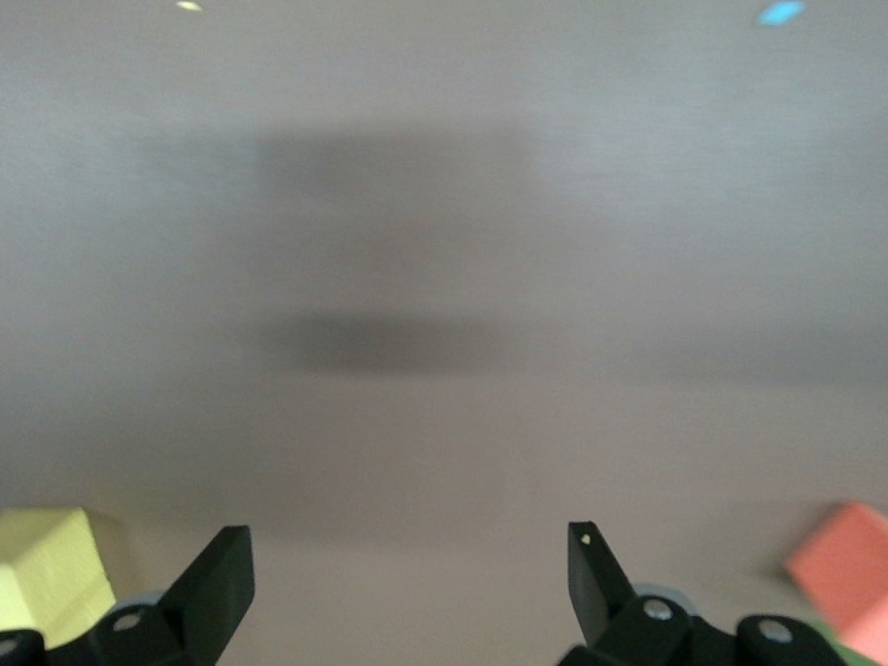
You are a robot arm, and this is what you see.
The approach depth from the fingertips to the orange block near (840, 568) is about 12.7 cm.
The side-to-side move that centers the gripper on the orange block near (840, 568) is 23.5 cm to the right.
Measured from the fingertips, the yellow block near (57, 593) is 33.6 cm away.
